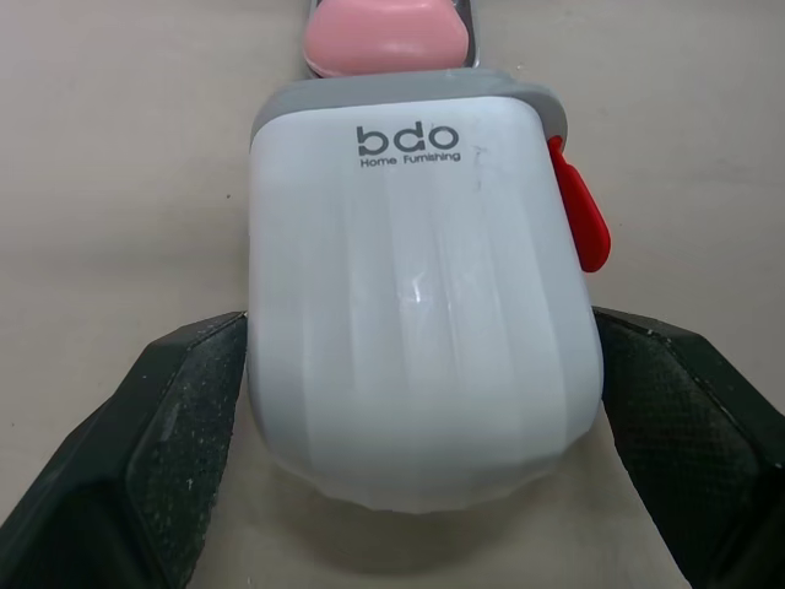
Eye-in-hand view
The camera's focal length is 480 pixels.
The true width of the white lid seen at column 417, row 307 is 6 cm.
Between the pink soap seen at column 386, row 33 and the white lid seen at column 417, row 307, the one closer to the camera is the white lid.
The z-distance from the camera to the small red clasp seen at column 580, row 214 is 10 cm.
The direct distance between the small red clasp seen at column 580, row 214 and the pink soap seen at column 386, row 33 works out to 7 cm.
